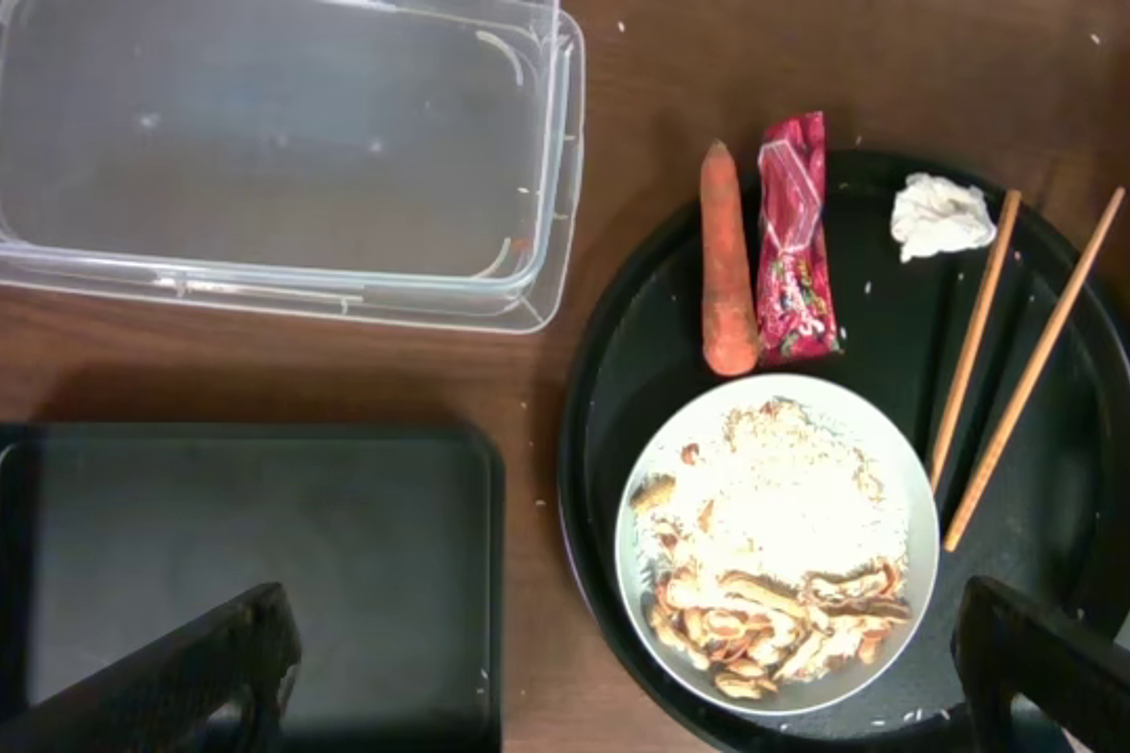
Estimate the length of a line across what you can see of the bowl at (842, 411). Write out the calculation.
True span: about 19.0 cm
Edges: (616, 544), (938, 544)
Span in pixels = 938 - 616 = 322 px
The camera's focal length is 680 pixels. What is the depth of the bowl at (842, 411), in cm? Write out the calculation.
Depth = focal length * true span / span in pixels = 680 * 19.0 / 322 = 40.1 cm
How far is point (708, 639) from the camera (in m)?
0.381
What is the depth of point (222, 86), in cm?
37.3
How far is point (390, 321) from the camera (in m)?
0.378
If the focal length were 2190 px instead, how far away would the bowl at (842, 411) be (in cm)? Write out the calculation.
Depth = focal length * true span / span in pixels = 2190 * 19.0 / 322 = 129.2 cm
